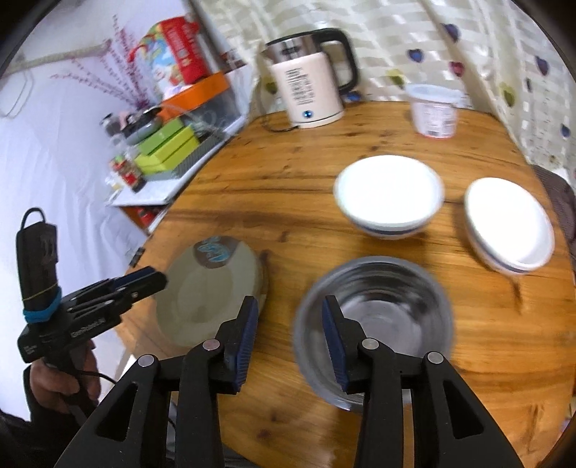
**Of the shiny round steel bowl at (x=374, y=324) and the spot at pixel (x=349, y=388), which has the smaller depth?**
The spot at pixel (x=349, y=388)

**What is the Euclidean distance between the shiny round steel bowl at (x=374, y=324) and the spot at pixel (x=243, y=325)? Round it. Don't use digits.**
Six inches

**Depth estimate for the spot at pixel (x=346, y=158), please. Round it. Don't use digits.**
Fourteen inches

